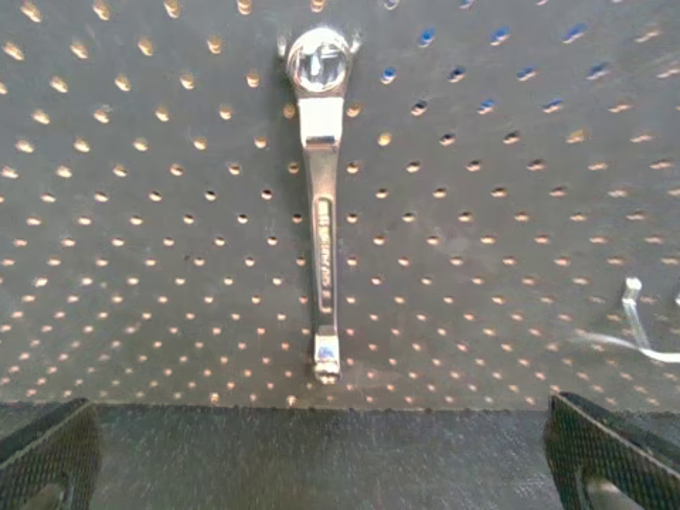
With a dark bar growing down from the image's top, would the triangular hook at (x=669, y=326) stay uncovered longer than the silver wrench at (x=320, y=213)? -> yes
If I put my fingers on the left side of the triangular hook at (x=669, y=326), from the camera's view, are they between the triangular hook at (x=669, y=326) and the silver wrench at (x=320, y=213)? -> yes
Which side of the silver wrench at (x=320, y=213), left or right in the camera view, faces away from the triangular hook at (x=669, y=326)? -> left
